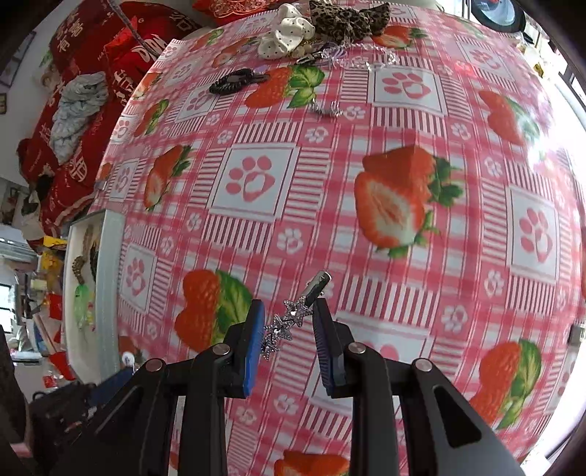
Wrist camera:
1. Give the depth of pixel (473, 243) relative to the camera. [centimetres] Number only.
11.6
2. Pick the farther one: pixel (466, 169) or pixel (173, 178).
pixel (173, 178)
3. At what distance from the camera does pixel (426, 251) appear in centimetres? Number only.
12.9
4. Q: distance between pixel (122, 155) and pixel (473, 243) in centimetres? Number only.
49.6
5. In this picture, how far from the camera is pixel (143, 342) in centimetres? Number only.
20.3
6. How far does the camera sit from pixel (306, 255) in centimetres? Number only.
15.7
